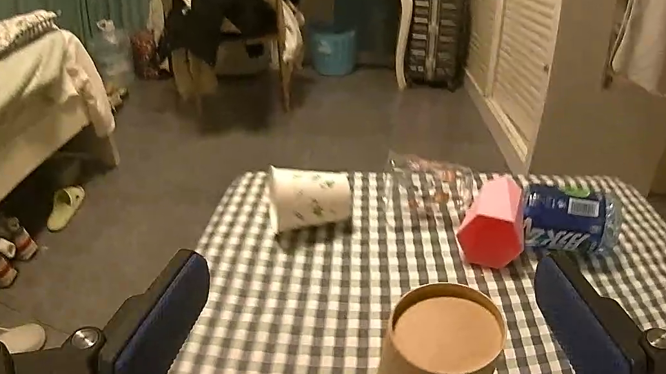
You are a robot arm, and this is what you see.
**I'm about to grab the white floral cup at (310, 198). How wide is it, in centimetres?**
~6.1 cm

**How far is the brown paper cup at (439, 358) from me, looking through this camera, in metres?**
~0.203 m

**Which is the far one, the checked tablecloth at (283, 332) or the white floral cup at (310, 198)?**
the white floral cup

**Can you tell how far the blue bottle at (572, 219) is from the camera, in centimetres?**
~36.9 cm

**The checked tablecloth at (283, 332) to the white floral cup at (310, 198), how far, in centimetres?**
~14.3 cm

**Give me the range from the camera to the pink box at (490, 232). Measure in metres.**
~0.366 m

